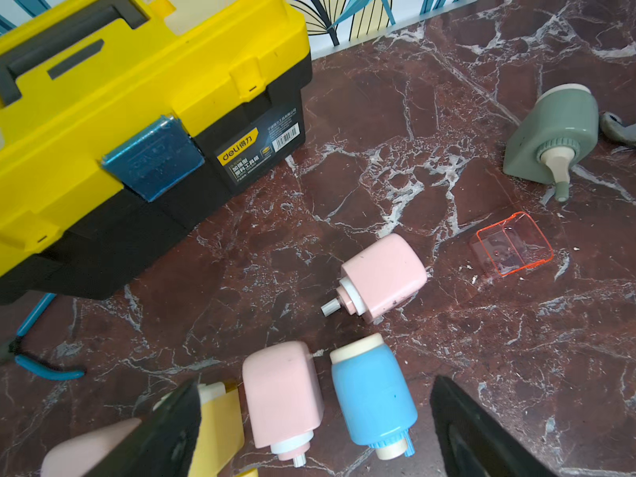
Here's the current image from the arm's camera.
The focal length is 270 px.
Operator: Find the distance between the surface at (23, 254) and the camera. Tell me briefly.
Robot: The surface at (23, 254) sits 0.207 m from the camera.
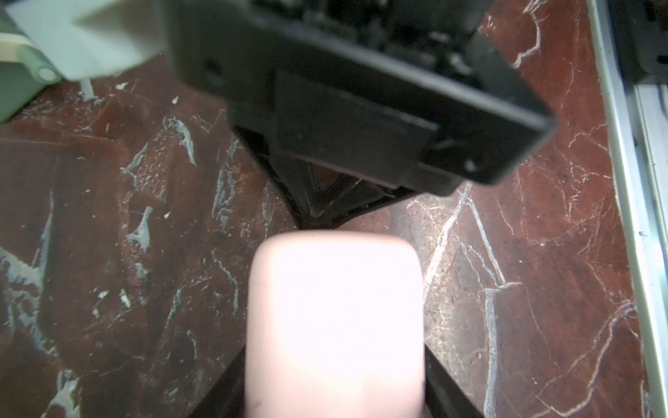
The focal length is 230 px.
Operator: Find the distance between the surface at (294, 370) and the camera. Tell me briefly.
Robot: The surface at (294, 370) sits 0.062 m from the camera.
